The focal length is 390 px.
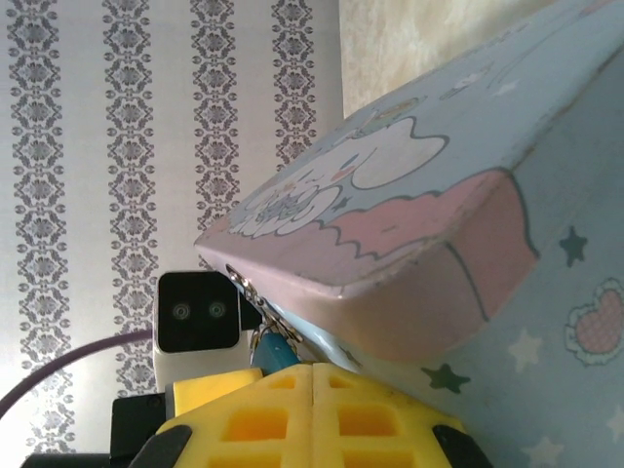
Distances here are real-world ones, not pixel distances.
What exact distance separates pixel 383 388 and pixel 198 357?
14.4cm

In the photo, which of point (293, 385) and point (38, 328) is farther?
point (38, 328)

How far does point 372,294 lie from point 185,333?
160 mm

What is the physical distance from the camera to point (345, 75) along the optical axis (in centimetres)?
58.3

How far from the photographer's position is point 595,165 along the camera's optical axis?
65mm

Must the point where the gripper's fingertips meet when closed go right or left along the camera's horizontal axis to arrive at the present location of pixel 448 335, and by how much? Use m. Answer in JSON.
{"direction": "right", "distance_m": 0.020}

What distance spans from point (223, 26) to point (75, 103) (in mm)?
267

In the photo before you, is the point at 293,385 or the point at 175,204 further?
the point at 175,204

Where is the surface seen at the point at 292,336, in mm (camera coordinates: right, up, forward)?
(-6, -29, 114)

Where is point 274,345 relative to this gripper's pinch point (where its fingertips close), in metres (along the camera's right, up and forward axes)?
(-0.012, 0.002, 0.025)

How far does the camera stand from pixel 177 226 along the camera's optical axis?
621mm

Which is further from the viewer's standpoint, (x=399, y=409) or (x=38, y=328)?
(x=38, y=328)

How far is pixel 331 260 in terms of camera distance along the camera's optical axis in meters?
0.068

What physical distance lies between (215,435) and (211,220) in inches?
23.27

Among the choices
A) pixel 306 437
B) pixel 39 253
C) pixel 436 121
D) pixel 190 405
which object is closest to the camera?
pixel 306 437

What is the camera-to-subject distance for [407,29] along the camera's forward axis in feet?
1.189

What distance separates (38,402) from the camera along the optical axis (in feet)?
1.926

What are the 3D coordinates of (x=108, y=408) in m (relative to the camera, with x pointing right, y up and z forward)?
(-0.325, -0.271, 0.606)

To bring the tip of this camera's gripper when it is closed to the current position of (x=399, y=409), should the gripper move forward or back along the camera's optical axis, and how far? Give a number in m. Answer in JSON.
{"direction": "back", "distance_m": 0.024}

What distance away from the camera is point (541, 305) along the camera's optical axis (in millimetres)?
65

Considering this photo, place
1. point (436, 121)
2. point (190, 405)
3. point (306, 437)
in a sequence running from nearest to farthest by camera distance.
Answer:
point (306, 437), point (436, 121), point (190, 405)

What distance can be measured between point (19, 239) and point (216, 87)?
1.273 feet

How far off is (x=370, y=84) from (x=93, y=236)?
1.554ft

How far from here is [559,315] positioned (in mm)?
67

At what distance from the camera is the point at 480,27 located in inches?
9.89

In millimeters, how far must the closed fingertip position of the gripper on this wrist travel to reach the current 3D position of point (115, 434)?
112

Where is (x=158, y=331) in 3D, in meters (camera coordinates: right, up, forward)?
(-0.076, -0.047, 0.190)
